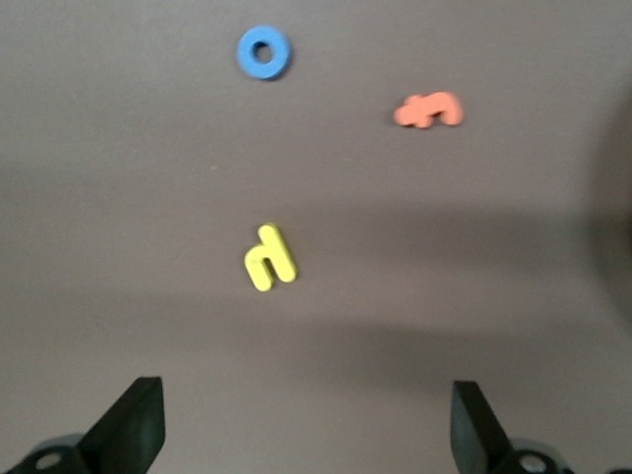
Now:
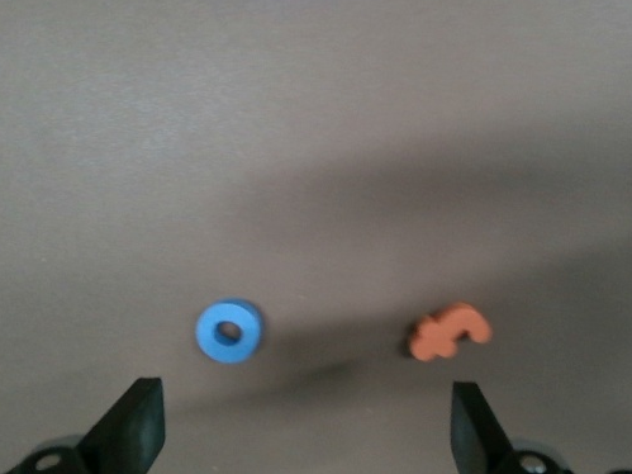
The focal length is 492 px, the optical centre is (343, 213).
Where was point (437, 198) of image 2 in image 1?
[455, 2]
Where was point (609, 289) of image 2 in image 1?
[559, 122]
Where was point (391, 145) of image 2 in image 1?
out of view
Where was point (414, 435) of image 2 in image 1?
[374, 190]
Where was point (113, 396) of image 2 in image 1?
[155, 81]
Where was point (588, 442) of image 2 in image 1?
[502, 242]
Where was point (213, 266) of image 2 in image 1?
[267, 0]
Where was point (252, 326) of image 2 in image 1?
[282, 49]
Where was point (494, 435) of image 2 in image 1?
on the gripper
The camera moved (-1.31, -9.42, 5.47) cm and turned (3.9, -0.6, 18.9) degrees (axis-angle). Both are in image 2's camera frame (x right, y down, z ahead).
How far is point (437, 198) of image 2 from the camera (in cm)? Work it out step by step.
In image 1: (455, 2)
Lens distortion: small
Corrected for the turn = (455, 2) rotated by (-3.9, 0.6, -18.9) degrees = (390, 15)
Shift in y = 15 - 198 = -183 px
Pixels from centre = 15 - 213 = -198 px
Depth = (focal length * move down - pixels from centre * move ahead) / shift = (492 * (-9.42) - (-198) * 5.47) / (-183) = (-4634.64 - (-1083.06)) / (-183) = -3551.58 / (-183) = 19.4 cm
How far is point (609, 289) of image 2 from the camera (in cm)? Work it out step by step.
In image 1: (559, 122)
Lens distortion: small
Corrected for the turn = (559, 122) rotated by (-3.9, 0.6, -18.9) degrees = (526, 90)
Shift in y = 90 - 289 = -199 px
Pixels from centre = 90 - 213 = -123 px
Depth = (focal length * move down - pixels from centre * move ahead) / shift = (492 * (-9.42) - (-123) * 5.47) / (-199) = (-4634.64 - (-672.81)) / (-199) = -3961.83 / (-199) = 19.9 cm
